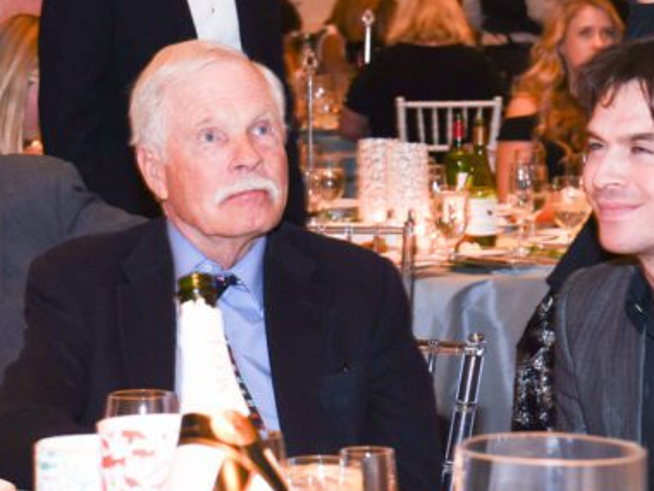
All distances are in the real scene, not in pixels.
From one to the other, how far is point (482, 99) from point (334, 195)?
203 centimetres

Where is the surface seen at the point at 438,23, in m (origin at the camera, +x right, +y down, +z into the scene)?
(0.39, -0.79, 7.64)

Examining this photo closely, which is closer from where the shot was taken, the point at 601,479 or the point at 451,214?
the point at 601,479

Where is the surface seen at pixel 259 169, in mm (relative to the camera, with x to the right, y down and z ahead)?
(-99, -110, 3128)

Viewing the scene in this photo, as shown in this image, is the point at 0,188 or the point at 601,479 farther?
the point at 0,188

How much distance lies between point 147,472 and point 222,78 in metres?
1.44

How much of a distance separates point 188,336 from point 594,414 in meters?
1.40

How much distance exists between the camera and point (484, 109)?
793 centimetres

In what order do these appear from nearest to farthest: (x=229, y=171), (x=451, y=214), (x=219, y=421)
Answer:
(x=219, y=421), (x=229, y=171), (x=451, y=214)

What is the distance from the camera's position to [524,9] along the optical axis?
415 inches

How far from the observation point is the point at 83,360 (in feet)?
10.3

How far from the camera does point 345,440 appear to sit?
123 inches

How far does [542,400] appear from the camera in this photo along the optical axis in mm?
3369

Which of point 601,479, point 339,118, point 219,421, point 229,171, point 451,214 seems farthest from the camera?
point 339,118

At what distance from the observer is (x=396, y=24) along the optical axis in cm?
774

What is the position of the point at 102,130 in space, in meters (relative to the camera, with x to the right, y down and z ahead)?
(-0.50, -0.26, 4.79)

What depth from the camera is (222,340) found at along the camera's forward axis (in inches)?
70.1

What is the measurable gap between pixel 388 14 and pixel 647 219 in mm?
6420

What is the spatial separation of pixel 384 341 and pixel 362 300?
0.07 meters

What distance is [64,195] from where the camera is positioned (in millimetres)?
3679

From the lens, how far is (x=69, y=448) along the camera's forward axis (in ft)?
6.06

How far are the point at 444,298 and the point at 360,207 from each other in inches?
33.1

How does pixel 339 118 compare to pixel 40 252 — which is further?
pixel 339 118
